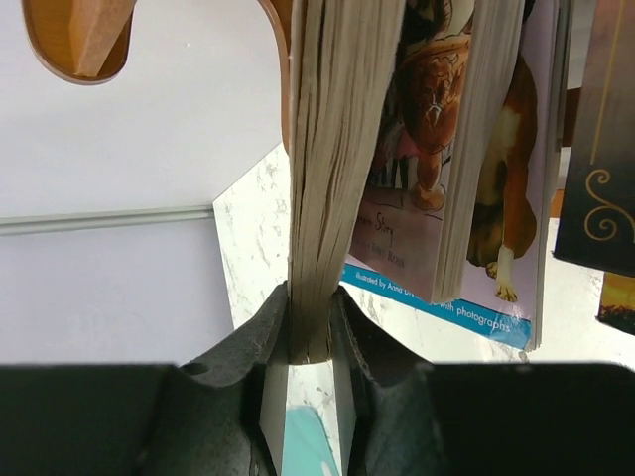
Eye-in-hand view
Is the closest approach of the TCP's axis to the dog book at <393, 263> within 50mm?
yes
To grab the brown dog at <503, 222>, do I steer left or right? Tell me briefly.
My answer: right.
Along the gripper's pointing direction, would the dog book at <393, 263> lie beyond a 30mm advance?
no
In gripper-forward terms, how far away is the brown dog from the tips? Tell me briefly.
About 15mm along the axis.
